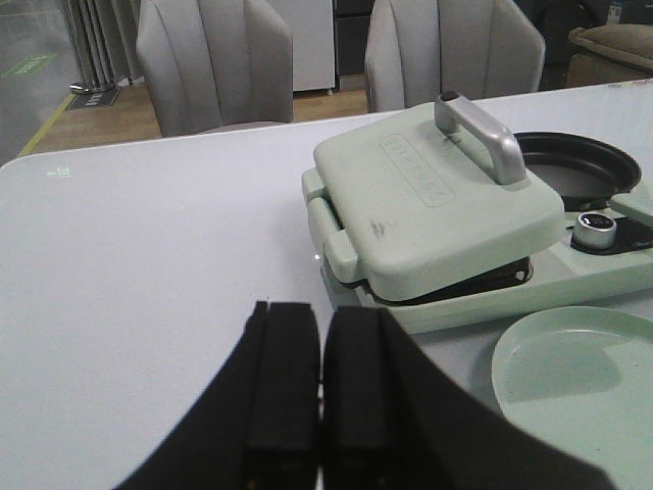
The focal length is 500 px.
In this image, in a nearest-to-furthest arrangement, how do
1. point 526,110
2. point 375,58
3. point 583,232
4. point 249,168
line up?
point 583,232 < point 249,168 < point 526,110 < point 375,58

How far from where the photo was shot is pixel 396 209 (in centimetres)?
42.9

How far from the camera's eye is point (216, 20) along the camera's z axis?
1.612 metres

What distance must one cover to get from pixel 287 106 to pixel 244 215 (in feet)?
3.704

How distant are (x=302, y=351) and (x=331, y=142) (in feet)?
1.574

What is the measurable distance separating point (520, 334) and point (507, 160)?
0.476 ft

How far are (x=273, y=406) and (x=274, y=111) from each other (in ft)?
5.586

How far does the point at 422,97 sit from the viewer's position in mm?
1409

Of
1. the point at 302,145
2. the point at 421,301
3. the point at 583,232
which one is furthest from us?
the point at 302,145

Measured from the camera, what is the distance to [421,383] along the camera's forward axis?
81mm

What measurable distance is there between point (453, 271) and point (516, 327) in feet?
0.280

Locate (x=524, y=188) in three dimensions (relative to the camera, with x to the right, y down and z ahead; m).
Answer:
(0.159, -0.027, 0.405)

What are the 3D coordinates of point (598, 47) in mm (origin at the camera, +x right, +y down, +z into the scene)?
(897, -579, 1672)

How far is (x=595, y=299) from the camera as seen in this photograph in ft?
1.519

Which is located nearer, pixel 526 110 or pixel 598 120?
pixel 598 120

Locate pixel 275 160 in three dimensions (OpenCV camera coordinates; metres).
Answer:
(-0.080, -0.096, 0.778)

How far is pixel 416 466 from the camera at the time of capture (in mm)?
70

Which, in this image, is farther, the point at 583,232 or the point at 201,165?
the point at 201,165

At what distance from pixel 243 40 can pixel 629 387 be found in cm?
152.8

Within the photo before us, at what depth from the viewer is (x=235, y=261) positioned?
1.828 ft

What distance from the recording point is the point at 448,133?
50.4cm

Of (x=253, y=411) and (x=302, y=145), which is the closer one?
(x=253, y=411)

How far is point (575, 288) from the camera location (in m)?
0.423
